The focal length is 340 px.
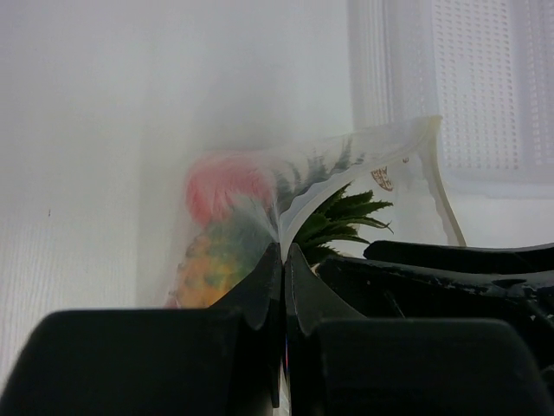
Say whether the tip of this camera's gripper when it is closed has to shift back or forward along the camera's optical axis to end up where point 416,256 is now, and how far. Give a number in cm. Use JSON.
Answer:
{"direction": "forward", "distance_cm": 3.8}

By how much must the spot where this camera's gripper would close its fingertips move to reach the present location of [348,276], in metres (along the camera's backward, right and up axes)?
(-0.002, 0.029, -0.011)

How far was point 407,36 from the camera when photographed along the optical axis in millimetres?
445

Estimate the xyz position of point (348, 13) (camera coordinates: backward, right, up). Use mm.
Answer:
(-430, 86, 250)

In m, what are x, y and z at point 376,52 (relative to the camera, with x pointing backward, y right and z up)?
(-0.435, 0.124, 0.202)

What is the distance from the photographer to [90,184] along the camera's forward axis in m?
0.345

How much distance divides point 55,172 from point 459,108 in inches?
19.46

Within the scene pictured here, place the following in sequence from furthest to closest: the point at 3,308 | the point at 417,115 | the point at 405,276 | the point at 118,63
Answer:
1. the point at 417,115
2. the point at 118,63
3. the point at 3,308
4. the point at 405,276

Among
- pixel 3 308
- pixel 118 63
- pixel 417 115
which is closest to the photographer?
pixel 3 308

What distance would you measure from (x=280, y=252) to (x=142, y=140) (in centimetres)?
28.8

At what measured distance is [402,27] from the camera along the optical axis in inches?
17.51

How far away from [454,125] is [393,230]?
0.172m

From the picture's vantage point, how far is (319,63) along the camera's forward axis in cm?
41.5

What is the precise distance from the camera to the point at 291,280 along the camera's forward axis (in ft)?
0.329

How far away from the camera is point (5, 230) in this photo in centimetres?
32.4

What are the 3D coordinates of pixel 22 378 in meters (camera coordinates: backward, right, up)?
(-0.031, -0.024, -0.016)

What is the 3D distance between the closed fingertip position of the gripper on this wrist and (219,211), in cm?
22.8

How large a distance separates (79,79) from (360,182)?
33.2 centimetres

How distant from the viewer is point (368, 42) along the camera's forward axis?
0.434 m

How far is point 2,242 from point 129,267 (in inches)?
4.67

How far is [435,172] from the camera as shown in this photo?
0.441 metres

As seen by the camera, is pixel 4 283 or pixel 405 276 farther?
pixel 4 283

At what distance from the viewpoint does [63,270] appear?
1.092 ft

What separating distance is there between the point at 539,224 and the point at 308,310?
0.539 metres

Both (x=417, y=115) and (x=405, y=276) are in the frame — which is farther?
(x=417, y=115)

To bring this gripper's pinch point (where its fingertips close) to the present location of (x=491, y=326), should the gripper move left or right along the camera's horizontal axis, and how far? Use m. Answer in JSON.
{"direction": "right", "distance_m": 0.020}
